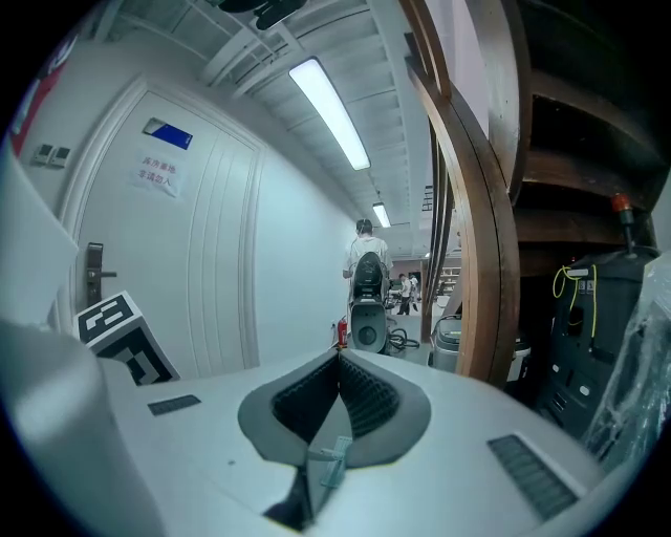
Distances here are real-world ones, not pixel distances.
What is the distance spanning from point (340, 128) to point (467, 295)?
1541 millimetres

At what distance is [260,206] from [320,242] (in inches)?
35.48

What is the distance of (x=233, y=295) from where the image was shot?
90.2 cm

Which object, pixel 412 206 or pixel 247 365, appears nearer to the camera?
pixel 247 365

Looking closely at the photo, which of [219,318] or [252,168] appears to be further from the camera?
[252,168]

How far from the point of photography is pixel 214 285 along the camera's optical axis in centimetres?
79.2

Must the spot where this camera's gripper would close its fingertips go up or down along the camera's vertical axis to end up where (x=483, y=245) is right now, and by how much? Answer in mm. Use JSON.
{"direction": "up", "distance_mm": 126}

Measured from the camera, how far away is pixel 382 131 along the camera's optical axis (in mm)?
1430

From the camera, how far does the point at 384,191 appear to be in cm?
268.8

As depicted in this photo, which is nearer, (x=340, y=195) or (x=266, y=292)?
(x=266, y=292)

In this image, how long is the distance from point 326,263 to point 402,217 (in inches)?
114.96

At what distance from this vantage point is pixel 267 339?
113.6cm

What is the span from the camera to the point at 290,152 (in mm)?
1404

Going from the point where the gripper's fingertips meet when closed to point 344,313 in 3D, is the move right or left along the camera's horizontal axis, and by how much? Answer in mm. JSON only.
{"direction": "right", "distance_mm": 100}

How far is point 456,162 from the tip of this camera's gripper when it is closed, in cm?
70.0

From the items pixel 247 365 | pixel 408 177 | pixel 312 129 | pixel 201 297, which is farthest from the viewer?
pixel 408 177

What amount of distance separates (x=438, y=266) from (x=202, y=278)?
1828 millimetres

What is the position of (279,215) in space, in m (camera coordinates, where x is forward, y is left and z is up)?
(1.293, 0.519, 0.474)

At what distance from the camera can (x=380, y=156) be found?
1855 mm

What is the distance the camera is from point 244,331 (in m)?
0.949

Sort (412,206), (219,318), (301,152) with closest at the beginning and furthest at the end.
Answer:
1. (219,318)
2. (301,152)
3. (412,206)

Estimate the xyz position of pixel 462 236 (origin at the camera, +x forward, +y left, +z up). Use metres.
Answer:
(0.496, -0.465, 0.124)

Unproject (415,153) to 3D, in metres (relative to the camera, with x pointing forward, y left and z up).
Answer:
(1.658, -0.999, 1.507)

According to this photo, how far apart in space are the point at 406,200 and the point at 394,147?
1538 mm

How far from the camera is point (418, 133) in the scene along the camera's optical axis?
134.1 cm

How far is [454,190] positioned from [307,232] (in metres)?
1.408

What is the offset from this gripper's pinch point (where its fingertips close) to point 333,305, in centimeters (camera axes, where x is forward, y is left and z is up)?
(207.9, 6.1, -45.7)
